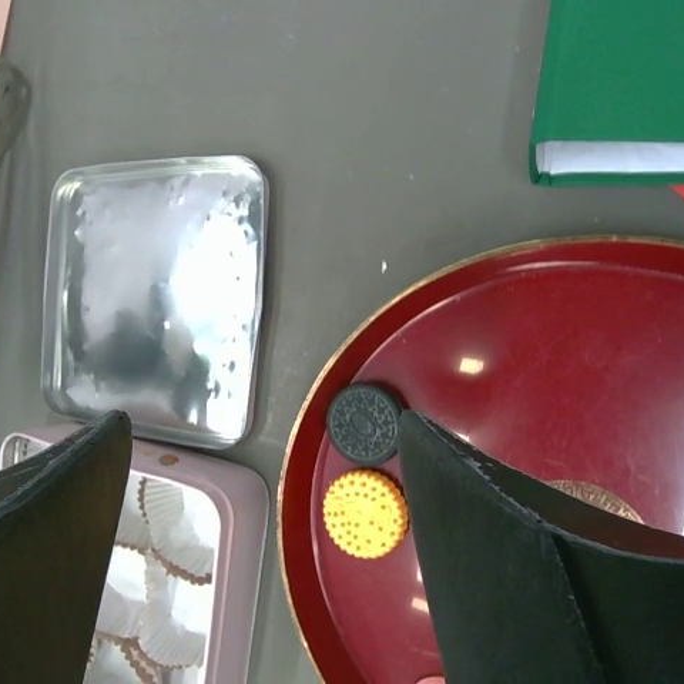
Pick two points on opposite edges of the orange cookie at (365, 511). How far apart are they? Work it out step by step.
Actual size ≈ 5.0 cm
Endpoints: (365, 469), (365, 559)
Size in pixels = 559 - 469 = 90 px
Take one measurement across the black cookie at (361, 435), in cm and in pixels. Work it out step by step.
Actual size ≈ 4.4 cm
Endpoints: (358, 463), (367, 384)
Size in pixels = √((367 - 358)² + (463 - 384)²) = 80 px
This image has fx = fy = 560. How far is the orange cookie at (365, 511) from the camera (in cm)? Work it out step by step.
Depth = focal length · actual size / size in pixels = 560 · 5.0 / 90 = 31.1 cm
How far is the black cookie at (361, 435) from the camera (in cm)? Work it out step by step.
Depth = focal length · actual size / size in pixels = 560 · 4.4 / 80 = 30.8 cm
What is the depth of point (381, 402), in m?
0.299
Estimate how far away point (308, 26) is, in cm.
33.6
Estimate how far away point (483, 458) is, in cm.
10.9
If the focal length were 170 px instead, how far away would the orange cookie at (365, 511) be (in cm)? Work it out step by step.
Depth = focal length · actual size / size in pixels = 170 · 5.0 / 90 = 9.4 cm
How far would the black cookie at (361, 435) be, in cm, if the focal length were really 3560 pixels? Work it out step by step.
Depth = focal length · actual size / size in pixels = 3560 · 4.4 / 80 = 195.8 cm
